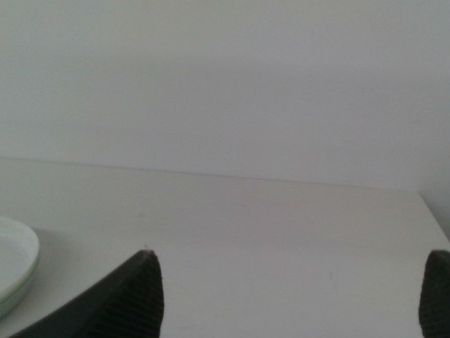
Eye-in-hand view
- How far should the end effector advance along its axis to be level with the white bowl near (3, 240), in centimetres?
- approximately 29.0 cm
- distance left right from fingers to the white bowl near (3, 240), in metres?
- left by 0.285 m
